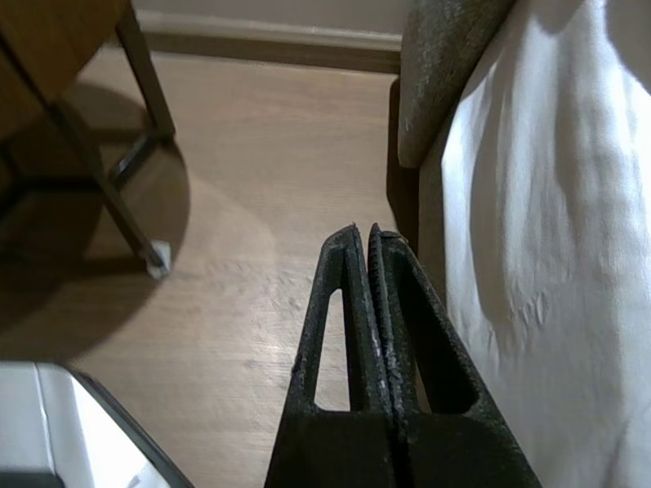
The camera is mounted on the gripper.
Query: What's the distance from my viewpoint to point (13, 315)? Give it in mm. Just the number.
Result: 724
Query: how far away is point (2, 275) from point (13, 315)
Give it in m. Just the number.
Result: 0.068
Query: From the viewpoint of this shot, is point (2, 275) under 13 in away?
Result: No.
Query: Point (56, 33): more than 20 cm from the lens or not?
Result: Yes.
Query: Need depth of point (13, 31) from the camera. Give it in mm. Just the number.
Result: 302
